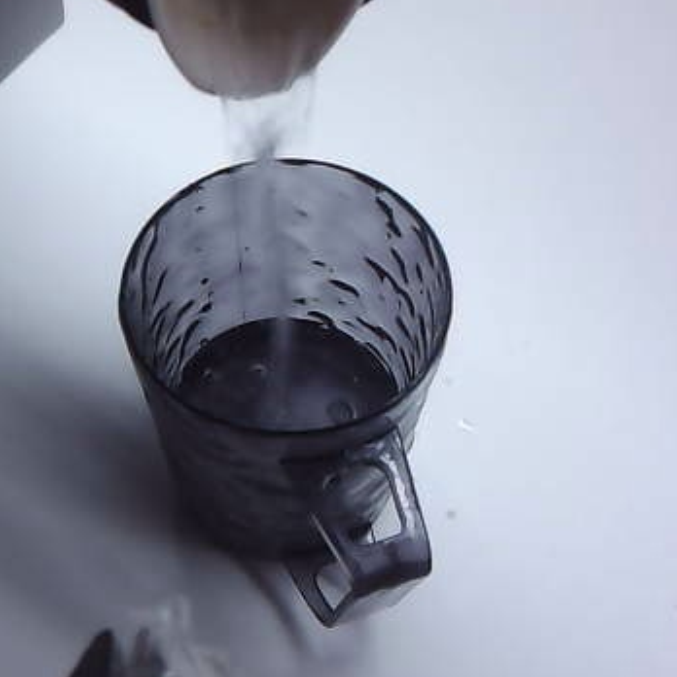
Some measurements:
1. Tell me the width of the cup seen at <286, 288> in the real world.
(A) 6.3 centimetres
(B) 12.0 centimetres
(A)
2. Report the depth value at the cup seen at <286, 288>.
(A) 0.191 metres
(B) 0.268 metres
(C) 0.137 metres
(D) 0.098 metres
(B)
